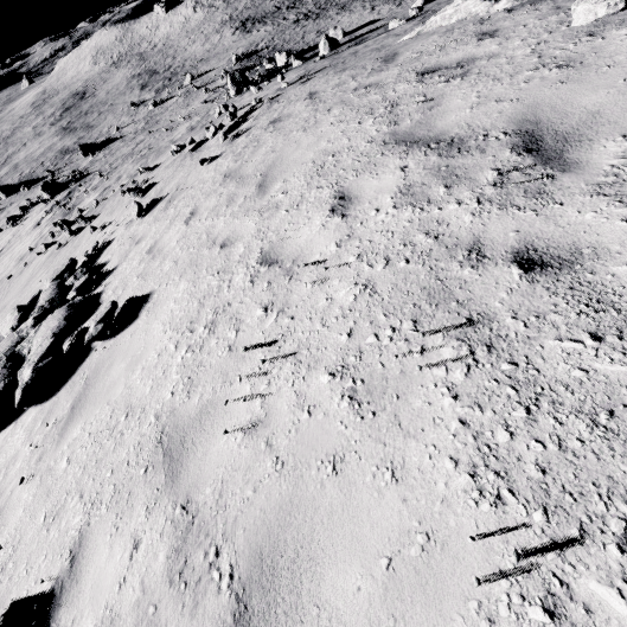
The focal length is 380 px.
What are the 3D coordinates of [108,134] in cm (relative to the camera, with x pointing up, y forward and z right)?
(2205, 4671, -2509)

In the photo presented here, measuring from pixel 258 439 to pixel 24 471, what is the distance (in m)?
3.82

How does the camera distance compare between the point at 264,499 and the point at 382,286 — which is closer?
the point at 264,499

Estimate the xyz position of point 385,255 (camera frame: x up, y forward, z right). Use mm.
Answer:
(506, 3235, 630)

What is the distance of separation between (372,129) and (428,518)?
191 inches

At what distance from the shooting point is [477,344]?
2.25 metres

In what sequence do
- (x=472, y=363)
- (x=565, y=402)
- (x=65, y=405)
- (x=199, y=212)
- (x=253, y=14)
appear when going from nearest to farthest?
(x=565, y=402), (x=472, y=363), (x=65, y=405), (x=199, y=212), (x=253, y=14)

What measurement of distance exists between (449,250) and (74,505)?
4.05m

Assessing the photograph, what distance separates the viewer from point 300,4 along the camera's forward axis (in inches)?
2410

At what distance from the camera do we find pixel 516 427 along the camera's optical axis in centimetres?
186

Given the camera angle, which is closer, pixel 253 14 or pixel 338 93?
pixel 338 93

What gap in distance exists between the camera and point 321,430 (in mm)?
2476

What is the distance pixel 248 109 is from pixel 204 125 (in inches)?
317

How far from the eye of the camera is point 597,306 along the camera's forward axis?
201cm

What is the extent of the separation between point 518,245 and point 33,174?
59.5 metres

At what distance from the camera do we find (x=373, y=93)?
250 inches

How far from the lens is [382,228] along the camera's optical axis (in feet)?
11.6

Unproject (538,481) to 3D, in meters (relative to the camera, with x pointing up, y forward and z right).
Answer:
(-0.74, 1.67, 1.00)

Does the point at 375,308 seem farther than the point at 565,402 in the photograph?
Yes

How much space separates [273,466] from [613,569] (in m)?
1.78

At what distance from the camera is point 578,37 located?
13.2 feet

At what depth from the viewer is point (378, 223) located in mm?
3603

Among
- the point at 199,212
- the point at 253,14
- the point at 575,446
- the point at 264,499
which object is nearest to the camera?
the point at 575,446
